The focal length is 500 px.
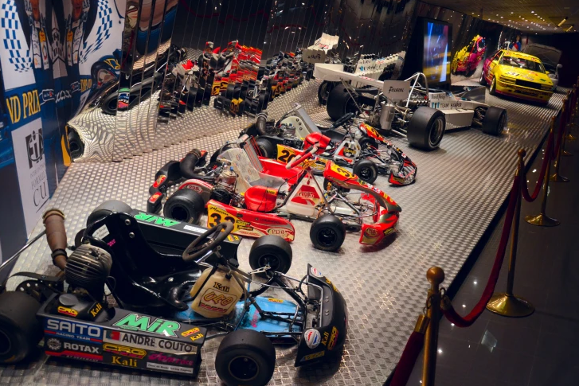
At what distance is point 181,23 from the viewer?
259 inches

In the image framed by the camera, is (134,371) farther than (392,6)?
No

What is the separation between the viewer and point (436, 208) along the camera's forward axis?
6.06 meters

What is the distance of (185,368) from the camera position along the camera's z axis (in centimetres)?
281

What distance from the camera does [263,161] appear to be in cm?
587

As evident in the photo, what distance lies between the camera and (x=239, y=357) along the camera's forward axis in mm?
2760

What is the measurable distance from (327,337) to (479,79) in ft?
65.8

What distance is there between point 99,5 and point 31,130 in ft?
5.88

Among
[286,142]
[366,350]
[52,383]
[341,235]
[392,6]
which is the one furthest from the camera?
[392,6]

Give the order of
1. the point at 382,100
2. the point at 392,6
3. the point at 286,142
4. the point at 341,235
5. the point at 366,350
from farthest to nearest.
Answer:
the point at 392,6
the point at 382,100
the point at 286,142
the point at 341,235
the point at 366,350

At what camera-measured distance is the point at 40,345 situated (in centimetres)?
293

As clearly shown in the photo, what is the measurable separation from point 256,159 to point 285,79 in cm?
440

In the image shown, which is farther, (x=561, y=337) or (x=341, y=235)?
(x=341, y=235)

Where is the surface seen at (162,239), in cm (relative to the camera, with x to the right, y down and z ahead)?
(-98, 36, 386)

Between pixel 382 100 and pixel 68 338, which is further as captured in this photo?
pixel 382 100

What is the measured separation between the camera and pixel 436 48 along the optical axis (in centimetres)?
1493

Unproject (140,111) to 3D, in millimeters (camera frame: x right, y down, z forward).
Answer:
(-1825, -1005, 6118)

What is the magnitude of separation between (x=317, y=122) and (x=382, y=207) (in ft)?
15.0

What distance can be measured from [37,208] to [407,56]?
12.9m

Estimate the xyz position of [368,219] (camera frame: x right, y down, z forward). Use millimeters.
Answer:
(871, 291, 5540)

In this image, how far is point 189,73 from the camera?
7045mm

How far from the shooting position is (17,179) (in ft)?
11.8

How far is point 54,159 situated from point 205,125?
10.2 ft
